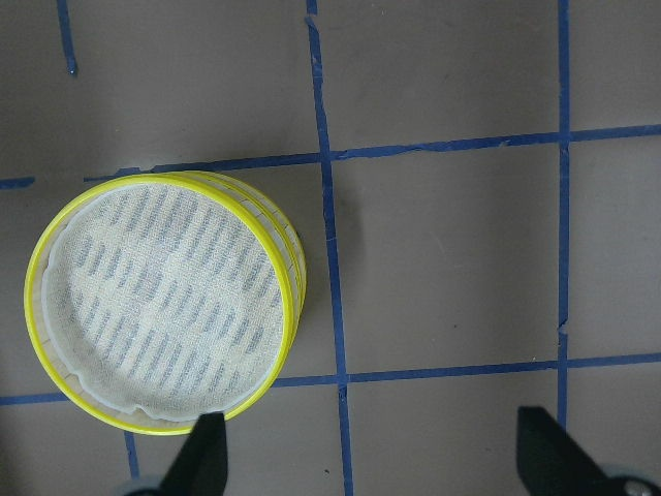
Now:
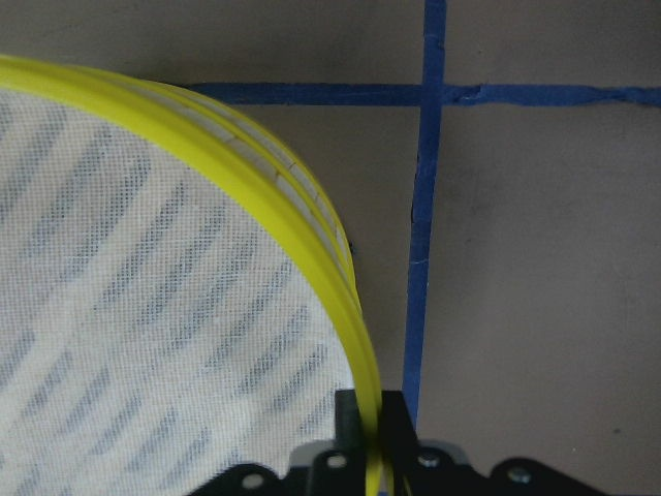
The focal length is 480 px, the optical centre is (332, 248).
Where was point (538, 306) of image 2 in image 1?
[396, 257]
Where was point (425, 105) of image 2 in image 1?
[322, 162]
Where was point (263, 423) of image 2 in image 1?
[252, 304]
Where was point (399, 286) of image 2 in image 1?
[322, 253]
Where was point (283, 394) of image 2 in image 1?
[259, 290]
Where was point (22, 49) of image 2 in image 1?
[131, 152]
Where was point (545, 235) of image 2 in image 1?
[392, 219]
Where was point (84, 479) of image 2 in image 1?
[173, 343]
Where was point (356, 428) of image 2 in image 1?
on the gripper
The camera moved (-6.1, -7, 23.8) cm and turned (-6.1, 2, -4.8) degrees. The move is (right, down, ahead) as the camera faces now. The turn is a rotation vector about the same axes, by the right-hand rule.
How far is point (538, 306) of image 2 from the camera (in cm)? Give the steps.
Same point in image 1: (396, 257)
Lens distortion: small
Corrected for the turn = (396, 257) rotated by (6.1, -2, 4.8) degrees = (380, 211)
Parallax in x = 380 − 538 = -158 px
Pixels from centre = 380 − 332 = 48 px
Depth = (focal length × move right − pixels from centre × move ahead) ÷ parallax = (480 × (-6.1) − 48 × 23.8) ÷ (-158) = (-2928 − 1142.4) ÷ (-158) = -4070.4 ÷ (-158) = 25.8 cm
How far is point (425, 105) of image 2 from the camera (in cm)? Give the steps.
Same point in image 1: (322, 162)
Lens distortion: small
Corrected for the turn = (322, 162) rotated by (6.1, -2, 4.8) degrees = (314, 107)
Parallax in x = 314 − 425 = -111 px
Pixels from centre = 314 − 332 = -18 px
Depth = (focal length × move right − pixels from centre × move ahead) ÷ parallax = (480 × (-6.1) − (-18) × 23.8) ÷ (-111) = (-2928 − (-428.4)) ÷ (-111) = -2499.6 ÷ (-111) = 22.5 cm
